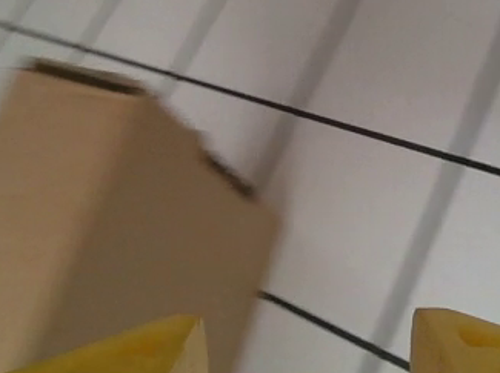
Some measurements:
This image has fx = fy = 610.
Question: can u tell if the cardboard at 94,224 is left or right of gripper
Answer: Left, that's it.

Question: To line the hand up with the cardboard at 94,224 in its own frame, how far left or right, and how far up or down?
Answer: It's 6.0 cm to the left and 3.3 cm down.

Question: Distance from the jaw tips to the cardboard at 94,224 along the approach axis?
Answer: Something like 7.5 cm.

